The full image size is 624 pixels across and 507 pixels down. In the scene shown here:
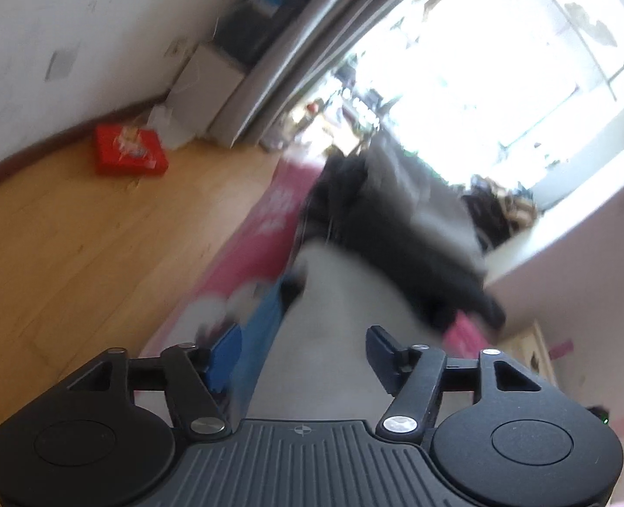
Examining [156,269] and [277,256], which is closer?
[277,256]

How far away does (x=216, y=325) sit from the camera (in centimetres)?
30.2

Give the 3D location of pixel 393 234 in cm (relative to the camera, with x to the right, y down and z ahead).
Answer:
(7.7, -1.8, 30.9)

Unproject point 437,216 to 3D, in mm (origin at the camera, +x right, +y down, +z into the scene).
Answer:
(140, -41, 350)

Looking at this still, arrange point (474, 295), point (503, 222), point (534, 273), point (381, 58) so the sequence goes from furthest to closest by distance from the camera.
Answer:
point (381, 58) → point (503, 222) → point (534, 273) → point (474, 295)

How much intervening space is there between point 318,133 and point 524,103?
2.111 metres

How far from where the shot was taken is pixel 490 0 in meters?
2.035

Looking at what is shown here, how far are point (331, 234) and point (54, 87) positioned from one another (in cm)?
79.6

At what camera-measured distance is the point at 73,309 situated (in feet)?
1.880

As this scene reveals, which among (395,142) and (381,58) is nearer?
(395,142)

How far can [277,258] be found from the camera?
0.405m

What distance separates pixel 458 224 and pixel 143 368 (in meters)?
0.387

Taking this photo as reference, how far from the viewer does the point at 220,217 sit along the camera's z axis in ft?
3.450

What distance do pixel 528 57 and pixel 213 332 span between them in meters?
3.492

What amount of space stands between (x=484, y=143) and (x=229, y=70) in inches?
108.07

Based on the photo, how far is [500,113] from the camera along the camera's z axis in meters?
2.646

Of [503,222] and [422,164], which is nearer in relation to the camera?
[422,164]

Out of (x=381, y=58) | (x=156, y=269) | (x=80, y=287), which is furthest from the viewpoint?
(x=381, y=58)

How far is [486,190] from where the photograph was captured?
2013 millimetres

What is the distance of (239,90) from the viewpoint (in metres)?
1.093

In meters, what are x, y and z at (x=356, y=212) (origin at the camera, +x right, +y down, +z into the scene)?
(0.041, -0.038, 0.303)

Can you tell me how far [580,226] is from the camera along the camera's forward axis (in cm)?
143.0

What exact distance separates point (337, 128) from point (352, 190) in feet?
8.378
